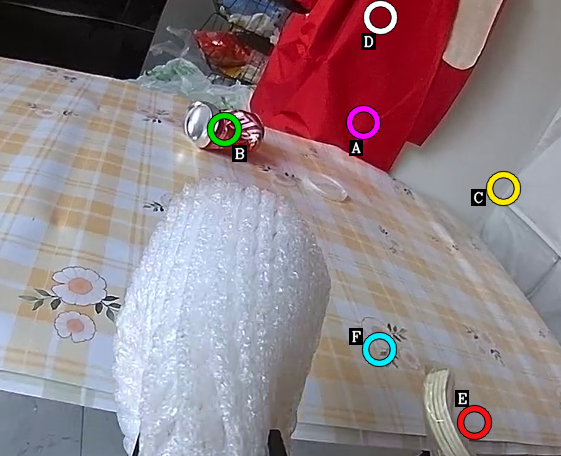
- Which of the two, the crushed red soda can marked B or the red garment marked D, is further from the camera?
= red garment
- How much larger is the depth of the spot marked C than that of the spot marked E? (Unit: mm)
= 609
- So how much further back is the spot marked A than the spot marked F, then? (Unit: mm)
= 429
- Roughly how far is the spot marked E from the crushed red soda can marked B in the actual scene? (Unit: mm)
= 437
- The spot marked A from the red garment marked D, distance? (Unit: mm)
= 201
